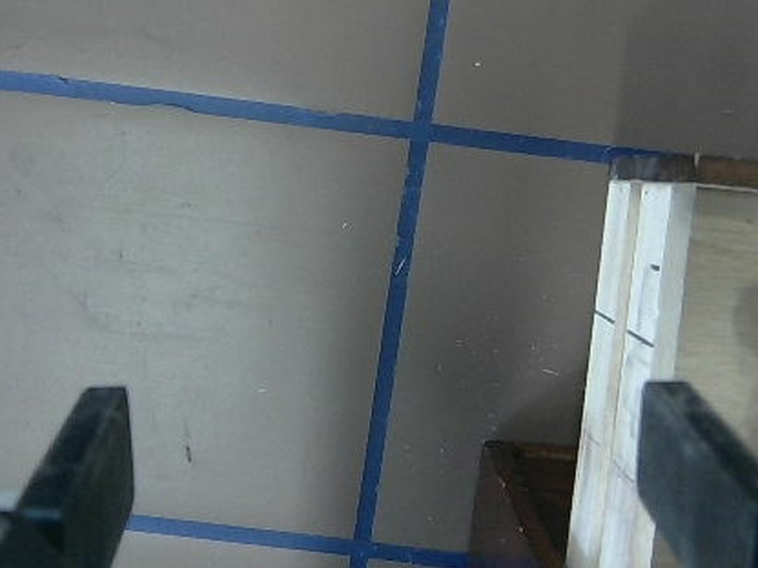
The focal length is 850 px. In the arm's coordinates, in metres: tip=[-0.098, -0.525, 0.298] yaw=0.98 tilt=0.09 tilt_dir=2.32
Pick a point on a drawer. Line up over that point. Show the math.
Drawer: pixel (514, 547)
Spot straight below the gripper: (348, 194)
Gap right in the image ≈ 0.071 m
Gap up in the image ≈ -0.150 m
Image right, in the arm's axes = (cos(yaw), sin(yaw)) = (cos(0.98), sin(0.98)) = (0.557, 0.830)
Image up, in the arm's axes = (-sin(yaw), cos(yaw)) = (-0.830, 0.557)
Move = gap right × image right + gap up × image up = 0.071 × (0.557, 0.830) + (-0.150) × (-0.830, 0.557) = (0.164, -0.025) m
Goal = tip + move = (-0.098, -0.525) + (0.164, -0.025) = (0.066, -0.550) m
Distance to move = √(0.164² + (-0.025)²) = 0.166 m
Lined up to begin with (within 0.02 m)? 0.166 ≥ 0.02, so no
